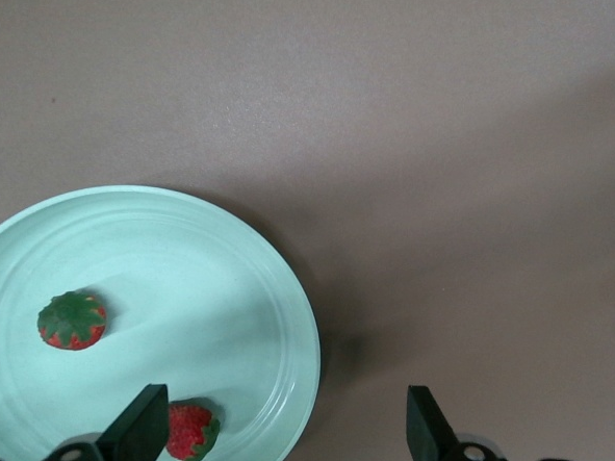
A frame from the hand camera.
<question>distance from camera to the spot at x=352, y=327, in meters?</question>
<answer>I'd estimate 0.249 m.</answer>
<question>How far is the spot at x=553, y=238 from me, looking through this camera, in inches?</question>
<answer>About 9.9 in from the camera.</answer>
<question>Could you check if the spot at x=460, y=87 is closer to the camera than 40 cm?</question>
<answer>yes</answer>
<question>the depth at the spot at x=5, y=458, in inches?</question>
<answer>Close to 8.6 in.</answer>
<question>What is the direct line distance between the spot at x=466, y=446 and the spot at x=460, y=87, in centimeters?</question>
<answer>I get 19.6 cm.</answer>
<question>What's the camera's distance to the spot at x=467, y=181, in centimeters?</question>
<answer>The depth is 24.2 cm.</answer>
